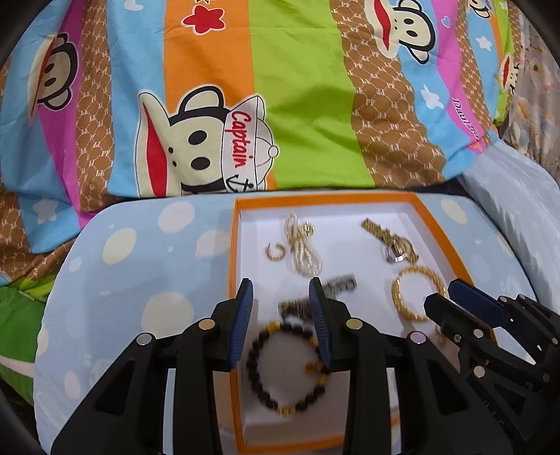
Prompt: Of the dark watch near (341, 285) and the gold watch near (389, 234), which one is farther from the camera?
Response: gold watch

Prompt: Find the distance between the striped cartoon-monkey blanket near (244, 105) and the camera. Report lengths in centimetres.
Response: 26.4

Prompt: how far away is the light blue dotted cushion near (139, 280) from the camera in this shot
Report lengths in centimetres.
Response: 17.1

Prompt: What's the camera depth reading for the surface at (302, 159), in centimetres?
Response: 30.4

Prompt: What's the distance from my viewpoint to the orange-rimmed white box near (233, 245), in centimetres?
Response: 17.0

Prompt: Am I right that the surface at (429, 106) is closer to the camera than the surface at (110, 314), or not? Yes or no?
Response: no

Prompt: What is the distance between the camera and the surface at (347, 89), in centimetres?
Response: 26.3

